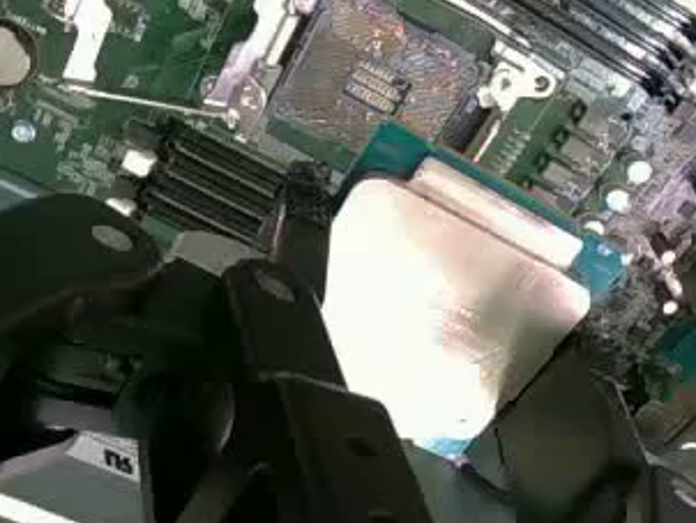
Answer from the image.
What is the true 3D distance from the surface at [669, 157] to the cpu at [450, 305]? Answer in a sentence.
Answer:
That's roughly 0.205 metres.
Would you say the surface at [669, 157] or the surface at [422, 160] is farther from the camera? Answer in a sentence.
Answer:
The surface at [669, 157] is the more distant one.
How far apart are the surface at [577, 192] and the surface at [422, 160] in real space, point to point? Tell me briefly.
Answer:
0.205 metres
how about the cpu at [450, 305], is it farther than 0.1 metres from the camera
Answer:
Yes
